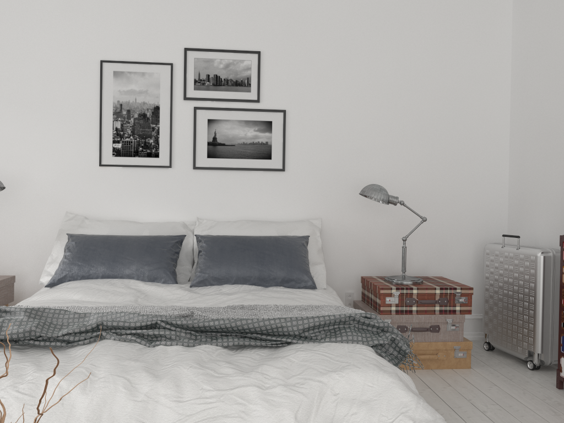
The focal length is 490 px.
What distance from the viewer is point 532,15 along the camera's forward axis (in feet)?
12.3

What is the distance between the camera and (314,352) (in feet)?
6.04

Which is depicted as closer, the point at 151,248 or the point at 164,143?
the point at 151,248

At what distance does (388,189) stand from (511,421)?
6.42 feet

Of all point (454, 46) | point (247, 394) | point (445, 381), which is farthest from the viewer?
point (454, 46)

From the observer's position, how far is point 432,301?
3.25m

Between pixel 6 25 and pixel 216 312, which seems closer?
pixel 216 312

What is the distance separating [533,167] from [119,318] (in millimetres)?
3184

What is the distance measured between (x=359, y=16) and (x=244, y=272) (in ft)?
7.45

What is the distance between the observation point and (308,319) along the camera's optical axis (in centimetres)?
200

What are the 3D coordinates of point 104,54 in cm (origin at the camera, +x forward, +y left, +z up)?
(375, 136, 121)

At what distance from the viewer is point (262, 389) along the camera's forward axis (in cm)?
162

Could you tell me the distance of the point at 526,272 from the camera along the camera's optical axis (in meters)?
3.35

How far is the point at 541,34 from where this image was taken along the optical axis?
3.66 m

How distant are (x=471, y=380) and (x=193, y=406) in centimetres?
219

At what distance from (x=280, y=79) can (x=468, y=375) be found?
2544mm

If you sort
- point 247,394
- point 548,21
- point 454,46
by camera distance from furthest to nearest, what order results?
1. point 454,46
2. point 548,21
3. point 247,394

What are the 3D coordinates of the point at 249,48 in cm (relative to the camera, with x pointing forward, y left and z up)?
(385, 25, 128)

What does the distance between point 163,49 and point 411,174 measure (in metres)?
2.20

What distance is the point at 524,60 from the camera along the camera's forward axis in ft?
12.7

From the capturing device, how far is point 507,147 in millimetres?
4060

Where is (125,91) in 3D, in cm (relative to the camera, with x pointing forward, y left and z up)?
(376, 121, 93)

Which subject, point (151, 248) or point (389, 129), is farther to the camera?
point (389, 129)
